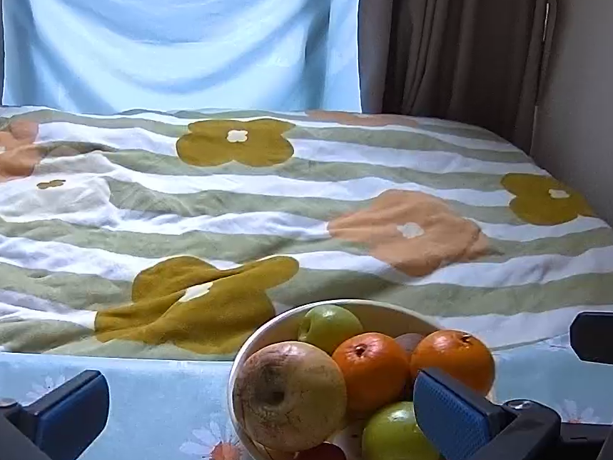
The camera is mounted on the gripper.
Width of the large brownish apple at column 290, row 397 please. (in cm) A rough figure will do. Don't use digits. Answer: seven centimetres
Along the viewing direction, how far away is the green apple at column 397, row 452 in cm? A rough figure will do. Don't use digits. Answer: thirty-one centimetres
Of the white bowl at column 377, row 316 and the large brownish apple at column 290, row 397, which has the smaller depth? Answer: the large brownish apple
